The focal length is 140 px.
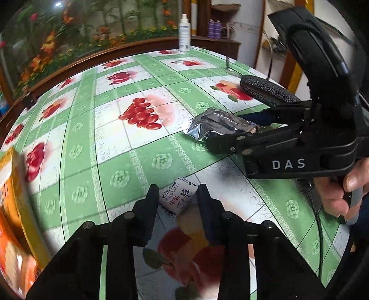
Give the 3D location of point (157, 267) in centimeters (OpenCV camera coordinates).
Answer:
(-1.6, 9.3, 8.5)

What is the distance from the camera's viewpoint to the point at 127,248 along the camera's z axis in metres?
0.051

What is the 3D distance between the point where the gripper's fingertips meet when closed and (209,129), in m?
0.068

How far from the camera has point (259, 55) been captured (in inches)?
33.83

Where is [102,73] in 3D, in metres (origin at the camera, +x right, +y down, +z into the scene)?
(-0.239, -0.249, 0.358)

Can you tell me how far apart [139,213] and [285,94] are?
281 millimetres

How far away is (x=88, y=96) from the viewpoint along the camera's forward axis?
25.7cm

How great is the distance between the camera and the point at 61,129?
0.631ft

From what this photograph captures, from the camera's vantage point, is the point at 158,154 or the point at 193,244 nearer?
the point at 193,244

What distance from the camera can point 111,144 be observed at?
166mm

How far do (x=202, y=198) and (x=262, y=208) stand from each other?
2.79 inches

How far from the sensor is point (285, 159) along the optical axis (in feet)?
0.203

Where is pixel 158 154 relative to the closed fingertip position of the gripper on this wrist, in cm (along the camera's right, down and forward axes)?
(-2.1, -3.2, 2.6)

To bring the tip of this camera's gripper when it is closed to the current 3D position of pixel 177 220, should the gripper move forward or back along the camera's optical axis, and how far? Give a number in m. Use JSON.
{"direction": "back", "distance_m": 0.019}

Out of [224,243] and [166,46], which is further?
[166,46]

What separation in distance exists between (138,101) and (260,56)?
4.080 feet

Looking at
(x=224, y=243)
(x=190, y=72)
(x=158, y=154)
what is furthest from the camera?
(x=190, y=72)

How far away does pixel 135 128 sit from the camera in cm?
18.2

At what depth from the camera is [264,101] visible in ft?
0.735

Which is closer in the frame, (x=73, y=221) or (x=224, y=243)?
(x=224, y=243)

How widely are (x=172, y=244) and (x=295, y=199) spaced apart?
5.55 inches

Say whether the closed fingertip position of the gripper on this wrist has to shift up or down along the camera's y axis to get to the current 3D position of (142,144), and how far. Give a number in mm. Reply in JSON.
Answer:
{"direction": "up", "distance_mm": 43}

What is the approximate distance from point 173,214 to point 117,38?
1.312m

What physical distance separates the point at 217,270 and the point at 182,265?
29 mm

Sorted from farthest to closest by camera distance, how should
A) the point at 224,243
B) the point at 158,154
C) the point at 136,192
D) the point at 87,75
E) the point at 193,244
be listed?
the point at 87,75 > the point at 158,154 > the point at 136,192 > the point at 193,244 > the point at 224,243

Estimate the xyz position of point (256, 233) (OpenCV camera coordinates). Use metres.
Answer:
(0.044, 0.046, 0.061)

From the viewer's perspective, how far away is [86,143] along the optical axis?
0.168 m
